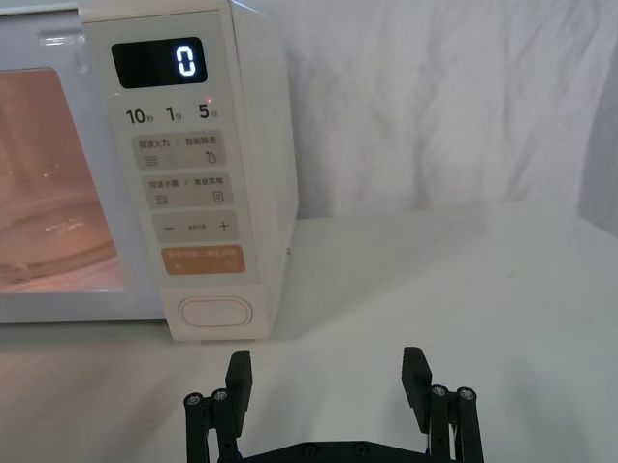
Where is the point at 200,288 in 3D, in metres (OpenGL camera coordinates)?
(-0.080, -0.042, -0.281)

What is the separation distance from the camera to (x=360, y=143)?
1.906 ft

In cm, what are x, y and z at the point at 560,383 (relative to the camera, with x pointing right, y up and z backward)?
(17.1, -10.4, -25.7)

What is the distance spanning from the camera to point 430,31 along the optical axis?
0.52 meters

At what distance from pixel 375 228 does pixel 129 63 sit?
356mm

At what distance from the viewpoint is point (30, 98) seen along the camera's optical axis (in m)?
0.49

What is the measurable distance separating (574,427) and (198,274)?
0.852 ft

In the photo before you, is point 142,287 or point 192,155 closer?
point 192,155

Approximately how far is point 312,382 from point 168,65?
22.8 cm

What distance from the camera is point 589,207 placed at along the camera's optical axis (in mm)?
627

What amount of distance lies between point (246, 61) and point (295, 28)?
1.049 ft

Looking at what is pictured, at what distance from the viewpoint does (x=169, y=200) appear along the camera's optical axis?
0.25 meters

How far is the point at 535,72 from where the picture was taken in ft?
1.78

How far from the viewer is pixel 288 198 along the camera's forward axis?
0.42m

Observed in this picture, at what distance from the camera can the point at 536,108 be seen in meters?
0.56

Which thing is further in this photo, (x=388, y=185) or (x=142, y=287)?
(x=388, y=185)

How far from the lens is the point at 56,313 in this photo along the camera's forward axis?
1.088 feet

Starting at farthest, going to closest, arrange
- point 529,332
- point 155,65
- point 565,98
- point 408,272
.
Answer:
1. point 565,98
2. point 408,272
3. point 529,332
4. point 155,65

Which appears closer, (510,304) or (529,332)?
(529,332)

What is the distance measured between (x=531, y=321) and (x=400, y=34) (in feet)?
1.33

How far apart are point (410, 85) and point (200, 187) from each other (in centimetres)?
41.3

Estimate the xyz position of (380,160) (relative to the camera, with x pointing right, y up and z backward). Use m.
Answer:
(0.111, 0.110, -0.592)

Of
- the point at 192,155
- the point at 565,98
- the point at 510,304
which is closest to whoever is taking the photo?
the point at 192,155
